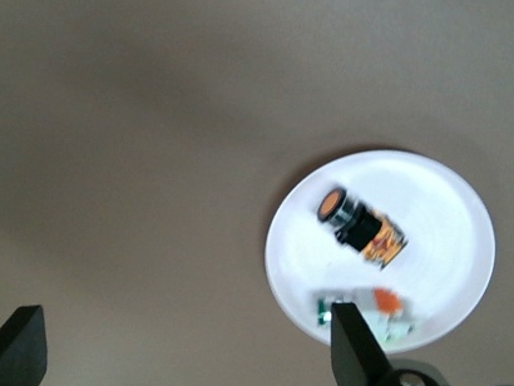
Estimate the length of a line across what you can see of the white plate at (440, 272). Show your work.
Real span ≈ 18.4 cm
Edges: (269, 233), (492, 266)
Apparent span = √((492 - 269)² + (266 - 233)²) = 225 px
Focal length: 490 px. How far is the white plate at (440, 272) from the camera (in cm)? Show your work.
Depth = focal length · real span / apparent span = 490 · 18.4 / 225 = 40.1 cm
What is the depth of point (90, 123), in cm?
41.6
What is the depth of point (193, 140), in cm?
40.9
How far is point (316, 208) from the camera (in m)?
0.406
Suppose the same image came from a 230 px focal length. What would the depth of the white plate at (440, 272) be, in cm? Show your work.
Depth = focal length · real span / apparent span = 230 · 18.4 / 225 = 18.8 cm
